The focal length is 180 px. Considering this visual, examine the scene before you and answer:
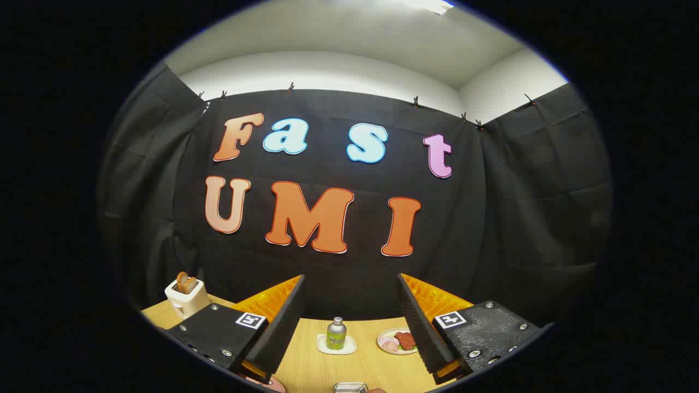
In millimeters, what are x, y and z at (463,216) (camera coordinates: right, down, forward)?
(574, 80, 807)

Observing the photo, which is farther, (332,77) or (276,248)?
(332,77)

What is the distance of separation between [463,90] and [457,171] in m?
1.50

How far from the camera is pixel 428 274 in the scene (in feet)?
2.50

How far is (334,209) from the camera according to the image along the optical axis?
0.73 meters

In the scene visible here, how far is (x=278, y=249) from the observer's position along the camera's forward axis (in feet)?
2.27

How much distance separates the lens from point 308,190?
2.373 ft

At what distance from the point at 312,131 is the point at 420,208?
642mm

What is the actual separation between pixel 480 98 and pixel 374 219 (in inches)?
70.47

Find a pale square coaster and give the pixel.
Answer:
[350,345]

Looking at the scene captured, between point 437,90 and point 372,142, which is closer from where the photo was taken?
point 372,142

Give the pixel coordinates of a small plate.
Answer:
(395,341)

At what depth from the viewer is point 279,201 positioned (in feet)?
2.31

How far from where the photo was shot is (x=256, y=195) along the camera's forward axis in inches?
27.52

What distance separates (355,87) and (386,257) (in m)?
1.37

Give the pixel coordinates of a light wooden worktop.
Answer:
[306, 366]

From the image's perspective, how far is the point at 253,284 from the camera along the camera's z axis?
666 mm

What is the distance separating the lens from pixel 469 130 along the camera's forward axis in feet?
2.90

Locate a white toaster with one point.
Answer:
(186,296)

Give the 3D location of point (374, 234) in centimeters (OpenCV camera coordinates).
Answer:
(8.9, 14.9, 74.2)
